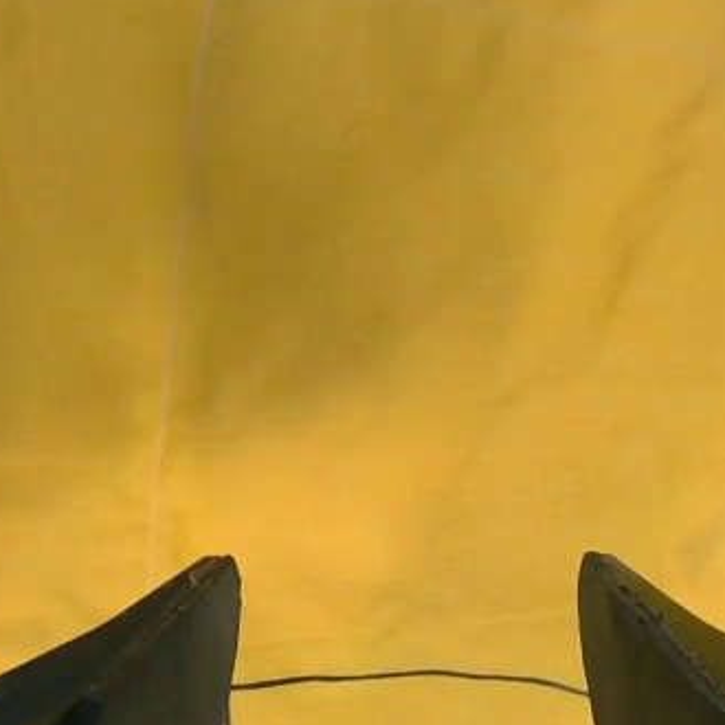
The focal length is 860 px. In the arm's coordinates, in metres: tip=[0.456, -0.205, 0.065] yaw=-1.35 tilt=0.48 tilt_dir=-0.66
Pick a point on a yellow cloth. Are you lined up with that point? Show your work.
Yellow cloth: pixel (396, 273)
Going straight down, the gripper lands at: (325, 445)
Offset right in the picture ≈ 0.016 m
Offset up in the picture ≈ 0.036 m
Picture right, in the arm's axes = (cos(yaw), sin(yaw)) = (cos(-1.35), sin(-1.35)) = (0.219, -0.976)
Picture up, in the arm's axes = (-sin(yaw), cos(yaw)) = (0.976, 0.219)
Move = offset right × picture right + offset up × picture up = 0.016 × (0.219, -0.976) + 0.036 × (0.976, 0.219) = (0.039, -0.008) m
Goal = tip + move = (0.456, -0.205) + (0.039, -0.008) = (0.495, -0.213) m
Length of the move = √(0.039² + (-0.008)²) = 0.040 m
Lined up (within 0.02 m)? 0.040 ≥ 0.02, so no
